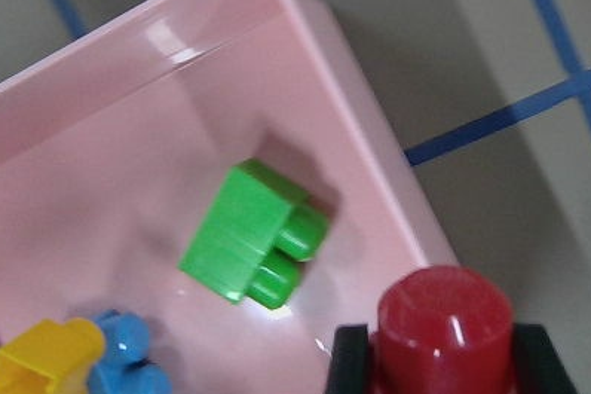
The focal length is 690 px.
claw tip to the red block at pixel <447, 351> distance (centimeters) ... 3
